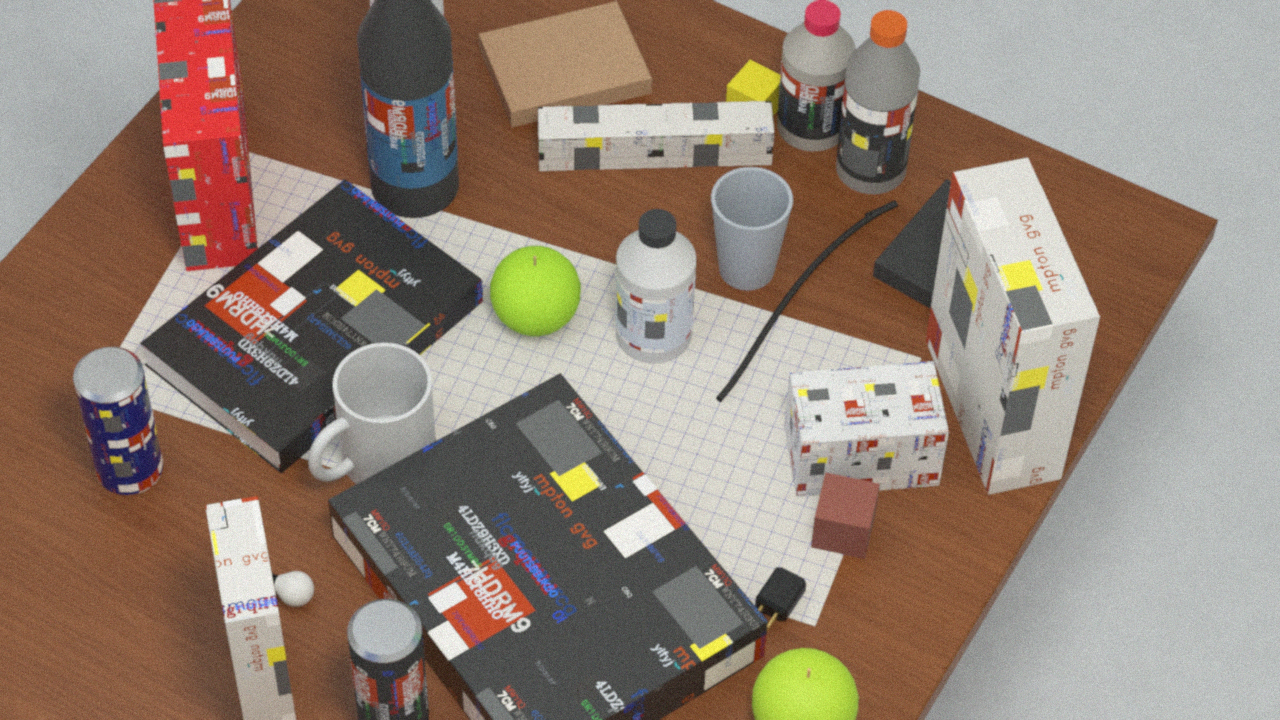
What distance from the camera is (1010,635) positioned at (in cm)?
293.5

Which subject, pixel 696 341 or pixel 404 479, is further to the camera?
pixel 696 341

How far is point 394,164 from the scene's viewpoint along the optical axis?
2.39 meters

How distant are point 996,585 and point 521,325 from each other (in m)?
0.44

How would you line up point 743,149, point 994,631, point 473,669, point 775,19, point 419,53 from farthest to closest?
point 775,19 > point 994,631 > point 743,149 > point 419,53 > point 473,669

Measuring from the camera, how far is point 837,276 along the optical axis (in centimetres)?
241.4

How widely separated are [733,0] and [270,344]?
1.28 meters

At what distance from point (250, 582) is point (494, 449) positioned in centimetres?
28.8

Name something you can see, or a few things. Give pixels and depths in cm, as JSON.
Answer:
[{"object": "mug", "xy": [374, 396], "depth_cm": 229.1}, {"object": "bottle", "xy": [878, 108], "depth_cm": 237.9}]

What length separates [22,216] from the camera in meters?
3.24

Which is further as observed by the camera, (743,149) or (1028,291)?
(743,149)

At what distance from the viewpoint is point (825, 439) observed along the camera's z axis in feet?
7.29

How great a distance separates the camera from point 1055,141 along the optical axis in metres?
3.33

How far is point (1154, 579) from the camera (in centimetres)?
297.8

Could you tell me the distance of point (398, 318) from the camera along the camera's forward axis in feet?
7.68

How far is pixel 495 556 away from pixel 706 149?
1.529 ft

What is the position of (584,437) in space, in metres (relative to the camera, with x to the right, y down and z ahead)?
(-0.043, 0.061, 2.247)

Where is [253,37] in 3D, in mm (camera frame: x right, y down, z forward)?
(-345, -288, 2564)
